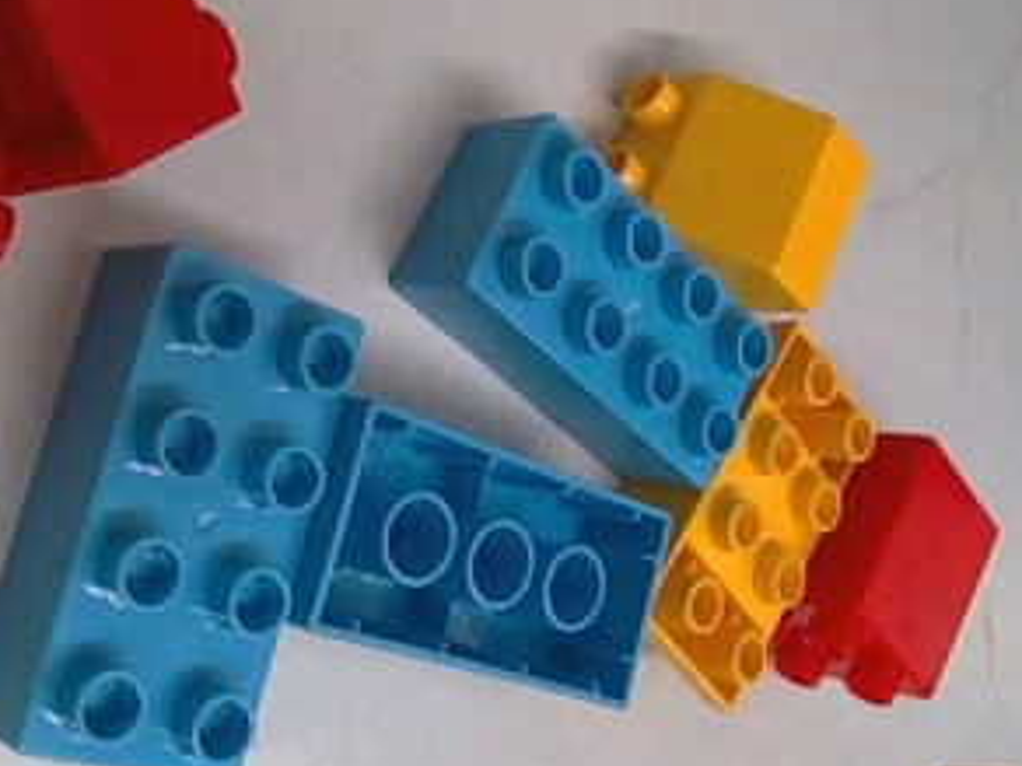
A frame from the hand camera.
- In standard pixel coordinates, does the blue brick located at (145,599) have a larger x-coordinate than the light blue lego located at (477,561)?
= no
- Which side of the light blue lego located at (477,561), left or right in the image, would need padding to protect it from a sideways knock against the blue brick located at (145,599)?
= left
